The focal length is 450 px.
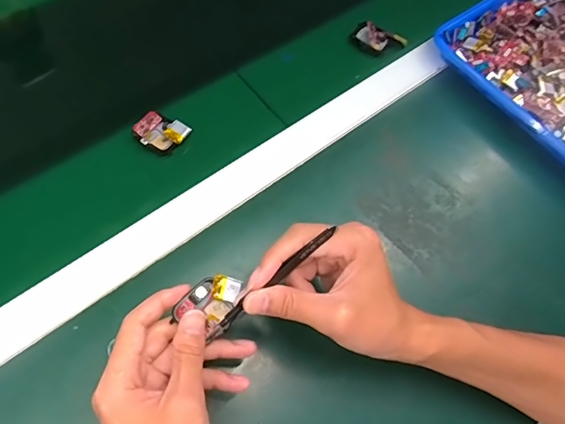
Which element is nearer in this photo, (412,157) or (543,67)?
(412,157)

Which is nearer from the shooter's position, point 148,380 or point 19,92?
point 148,380

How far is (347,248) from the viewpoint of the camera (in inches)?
12.36

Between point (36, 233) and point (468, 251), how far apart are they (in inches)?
15.83

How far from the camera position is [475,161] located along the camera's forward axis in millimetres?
511

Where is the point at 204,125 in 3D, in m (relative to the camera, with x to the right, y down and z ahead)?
(-0.081, -0.088, 0.450)

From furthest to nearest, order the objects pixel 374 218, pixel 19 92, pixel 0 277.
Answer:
pixel 19 92 → pixel 374 218 → pixel 0 277

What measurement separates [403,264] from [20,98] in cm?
115.9

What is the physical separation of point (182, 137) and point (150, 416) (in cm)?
25.9

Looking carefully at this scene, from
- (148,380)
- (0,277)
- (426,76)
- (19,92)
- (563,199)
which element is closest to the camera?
(148,380)

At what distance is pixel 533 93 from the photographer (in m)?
0.52

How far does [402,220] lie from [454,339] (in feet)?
0.48

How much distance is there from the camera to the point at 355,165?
0.47 m

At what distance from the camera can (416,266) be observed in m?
0.44

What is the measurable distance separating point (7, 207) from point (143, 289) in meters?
0.14

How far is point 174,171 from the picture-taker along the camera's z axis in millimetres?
431

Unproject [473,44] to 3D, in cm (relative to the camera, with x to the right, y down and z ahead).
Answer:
(22.3, -19.8, 55.4)

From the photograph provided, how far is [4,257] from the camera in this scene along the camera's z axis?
0.35 metres

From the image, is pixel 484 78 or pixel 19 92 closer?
pixel 484 78

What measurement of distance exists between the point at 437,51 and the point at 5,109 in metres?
1.14

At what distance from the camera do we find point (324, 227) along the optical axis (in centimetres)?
30.7

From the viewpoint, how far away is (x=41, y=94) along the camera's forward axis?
1.17 meters

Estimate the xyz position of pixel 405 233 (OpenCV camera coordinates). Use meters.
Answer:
(0.117, 0.020, 0.450)
